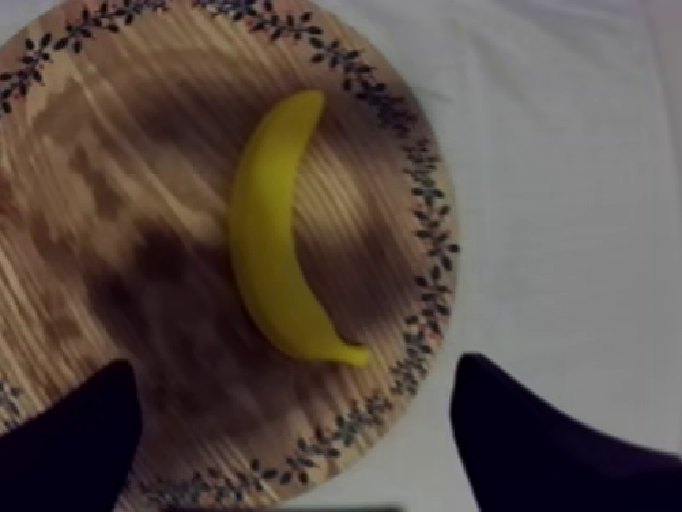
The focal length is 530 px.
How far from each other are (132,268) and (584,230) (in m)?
0.284

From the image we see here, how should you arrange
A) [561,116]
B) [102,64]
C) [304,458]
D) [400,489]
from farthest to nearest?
[561,116]
[400,489]
[304,458]
[102,64]

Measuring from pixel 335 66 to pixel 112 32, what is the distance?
0.126 metres

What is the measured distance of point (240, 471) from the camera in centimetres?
26.9

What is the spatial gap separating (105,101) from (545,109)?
270 millimetres

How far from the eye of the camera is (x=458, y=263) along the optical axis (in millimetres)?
298

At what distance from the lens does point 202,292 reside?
27.1cm

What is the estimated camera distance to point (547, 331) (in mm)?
327

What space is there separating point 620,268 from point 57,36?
1.279 ft

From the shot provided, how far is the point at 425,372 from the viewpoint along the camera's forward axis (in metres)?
0.293

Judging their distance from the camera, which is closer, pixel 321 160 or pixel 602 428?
pixel 321 160

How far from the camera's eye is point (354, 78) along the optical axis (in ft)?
0.930

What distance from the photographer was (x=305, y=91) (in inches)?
10.56

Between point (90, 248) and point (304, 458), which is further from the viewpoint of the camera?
point (304, 458)

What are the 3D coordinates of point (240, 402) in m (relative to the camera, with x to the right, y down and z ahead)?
(-0.054, 0.079, 0.273)

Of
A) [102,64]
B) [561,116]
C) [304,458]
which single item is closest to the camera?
[102,64]

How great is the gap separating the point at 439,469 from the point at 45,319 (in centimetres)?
24.7

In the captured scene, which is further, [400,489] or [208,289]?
[400,489]

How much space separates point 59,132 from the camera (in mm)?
249

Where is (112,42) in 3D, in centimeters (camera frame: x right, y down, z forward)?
(-12.2, -11.6, 25.1)

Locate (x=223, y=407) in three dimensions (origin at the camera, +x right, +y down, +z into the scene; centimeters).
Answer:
(-6.2, 8.1, 27.1)

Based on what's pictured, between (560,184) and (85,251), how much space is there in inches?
11.46

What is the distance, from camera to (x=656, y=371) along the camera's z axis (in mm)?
358
